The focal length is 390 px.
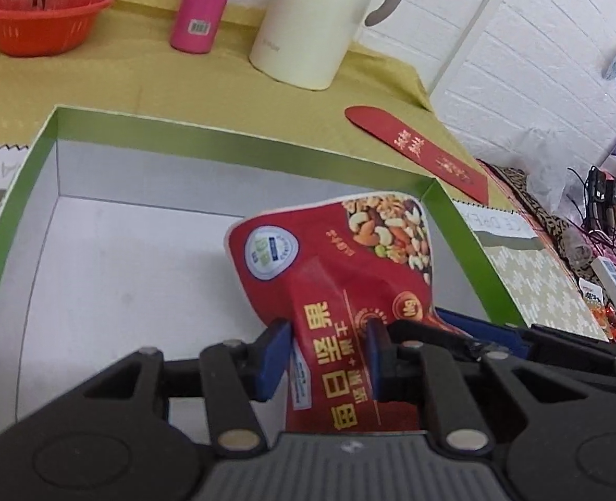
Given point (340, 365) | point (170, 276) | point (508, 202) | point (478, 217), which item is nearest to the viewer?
point (340, 365)

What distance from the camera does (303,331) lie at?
0.146m

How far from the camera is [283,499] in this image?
4.8 centimetres

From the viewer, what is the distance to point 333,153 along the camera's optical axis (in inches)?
9.97

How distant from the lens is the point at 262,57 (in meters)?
0.490

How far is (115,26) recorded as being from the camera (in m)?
0.428

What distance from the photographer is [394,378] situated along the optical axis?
0.312 feet

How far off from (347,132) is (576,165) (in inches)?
31.68

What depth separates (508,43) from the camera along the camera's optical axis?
2.115 ft

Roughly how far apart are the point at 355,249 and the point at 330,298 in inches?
0.91

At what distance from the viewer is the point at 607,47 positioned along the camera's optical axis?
26.89 inches

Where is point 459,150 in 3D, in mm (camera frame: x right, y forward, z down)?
(241, 577, -161)

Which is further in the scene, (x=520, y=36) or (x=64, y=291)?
(x=520, y=36)

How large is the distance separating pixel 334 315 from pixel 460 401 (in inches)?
3.31

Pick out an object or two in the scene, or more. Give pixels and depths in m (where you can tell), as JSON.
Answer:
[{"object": "cream jug", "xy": [322, 6], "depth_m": 0.431}, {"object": "red basket", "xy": [46, 16]}, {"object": "red envelope", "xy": [421, 152], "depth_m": 0.498}]

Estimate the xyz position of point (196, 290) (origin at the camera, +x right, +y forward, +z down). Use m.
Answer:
(-0.067, 0.226, 0.024)

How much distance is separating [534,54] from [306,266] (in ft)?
2.771

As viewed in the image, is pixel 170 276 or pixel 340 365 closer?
pixel 340 365
